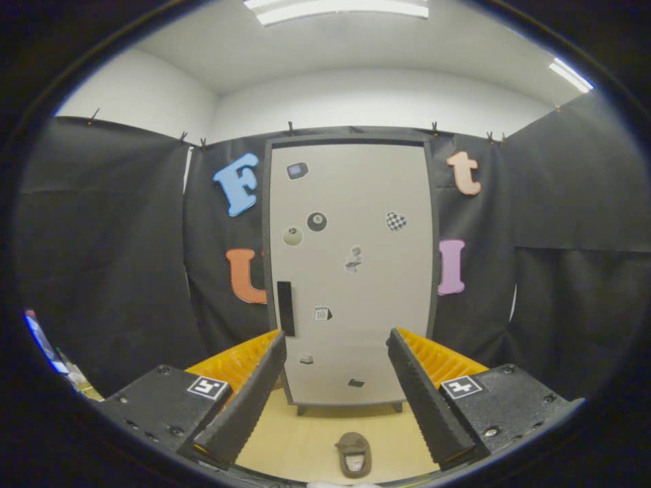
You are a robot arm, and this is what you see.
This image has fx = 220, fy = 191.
**Question:** Work out how far the dark upright handle at (285, 309) is from the camera's viewpoint. Roughly is fine. Use a full sentence.
**Answer:** From where the picture was taken, the dark upright handle at (285, 309) is about 49 cm away.

**Question:** In this picture, how far from the camera is the cabinet at (352, 271)? Roughly is fine. Use a full sentence.
**Answer:** The photo places the cabinet at (352, 271) at a depth of 48 cm.

**Question:** distance from the cabinet at (352, 271) to the dark upright handle at (285, 309)? Roughly is fine. Use a full sentence.
**Answer:** The distance of the cabinet at (352, 271) from the dark upright handle at (285, 309) is about 18 cm.

**Question:** I'd like the distance from the camera to the surface at (203, 141). Roughly is fine. Use a full sentence.
**Answer:** From the lens, the surface at (203, 141) is about 115 cm away.

**Question:** What distance separates the surface at (217, 229) from the camera? Roughly is fine. Use a full sentence.
**Answer:** Measured from the camera, the surface at (217, 229) is 107 cm away.

**Question:** Which is nearest the camera out of the surface at (286, 205) and the surface at (520, 221)? Use a full sentence.
**Answer:** Between the surface at (520, 221) and the surface at (286, 205), the nearer to the camera turns out to be the surface at (286, 205).

**Question:** In this picture, how far from the camera is the surface at (435, 308)? Roughly is fine. Tell me briefly.
**Answer:** The surface at (435, 308) sits 45 cm from the camera.

**Question:** Say the depth of the surface at (188, 246). Roughly is fine. Use a full sentence.
**Answer:** Looking through the camera, the surface at (188, 246) is about 105 cm away.

